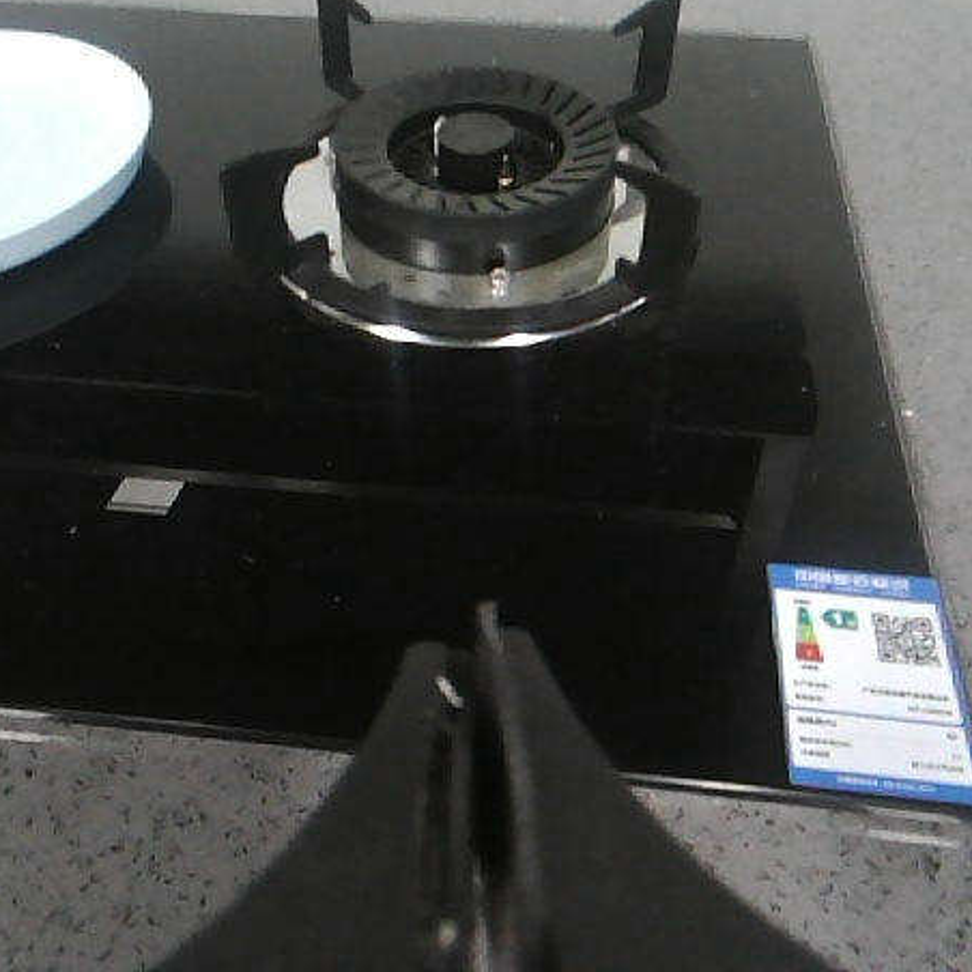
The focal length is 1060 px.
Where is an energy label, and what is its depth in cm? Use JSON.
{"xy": [872, 682], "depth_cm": 27.0}
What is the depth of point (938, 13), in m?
0.556
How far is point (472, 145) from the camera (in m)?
0.393
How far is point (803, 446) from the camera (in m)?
0.328
